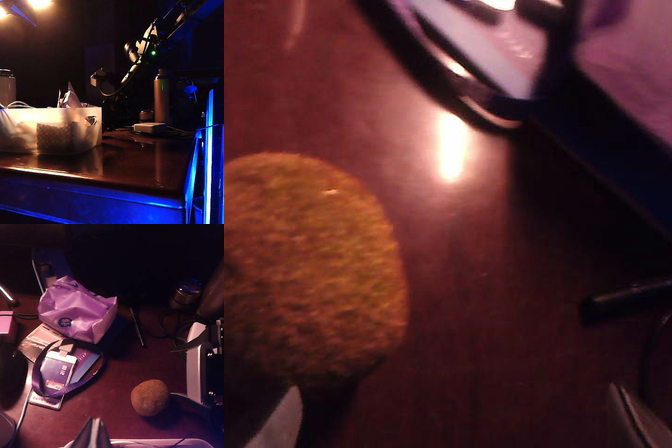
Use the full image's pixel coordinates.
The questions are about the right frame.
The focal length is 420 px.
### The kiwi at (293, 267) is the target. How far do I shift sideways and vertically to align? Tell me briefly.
Approximately 4.0 cm left and 1.8 cm up.

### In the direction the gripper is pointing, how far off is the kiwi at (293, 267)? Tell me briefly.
Still 1.9 cm.

